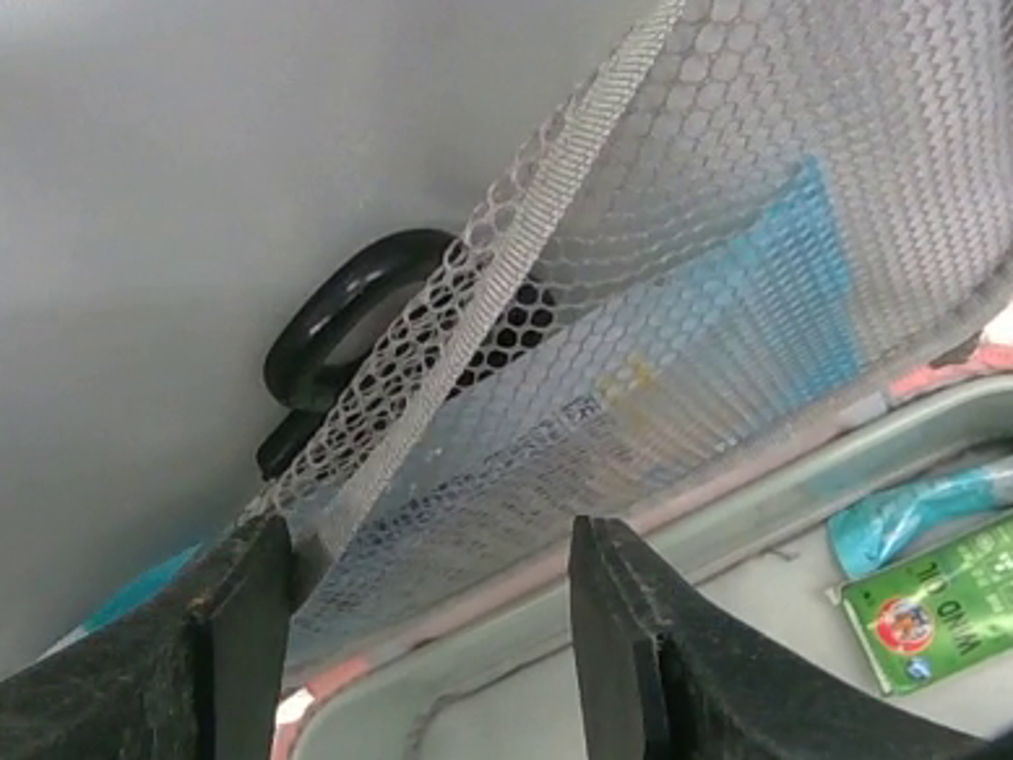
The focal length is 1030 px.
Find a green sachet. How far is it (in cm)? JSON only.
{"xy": [970, 599], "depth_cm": 28.0}
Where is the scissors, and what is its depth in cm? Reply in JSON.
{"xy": [355, 303], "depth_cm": 12.4}
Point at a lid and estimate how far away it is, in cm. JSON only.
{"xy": [19, 139], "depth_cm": 9.4}
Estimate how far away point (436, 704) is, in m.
0.36
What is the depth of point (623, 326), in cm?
15.5
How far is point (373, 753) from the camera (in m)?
0.34
